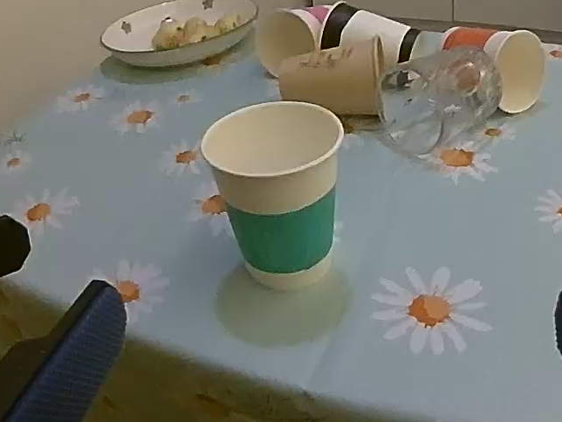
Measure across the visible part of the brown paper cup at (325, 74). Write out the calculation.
Real span ~ 8.6 cm
Opposite edges: (279, 73), (380, 76)
Apparent span = sqrt((380 - 279)**2 + (76 - 73)**2) = 101 px
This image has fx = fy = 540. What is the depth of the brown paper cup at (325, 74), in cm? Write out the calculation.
Depth = focal length * real span / apparent span = 540 * 8.6 / 101 = 46.0 cm
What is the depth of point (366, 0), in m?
1.804
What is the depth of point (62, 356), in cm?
8.1
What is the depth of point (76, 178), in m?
0.415
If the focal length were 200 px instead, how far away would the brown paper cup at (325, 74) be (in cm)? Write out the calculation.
Depth = focal length * real span / apparent span = 200 * 8.6 / 101 = 17.0 cm
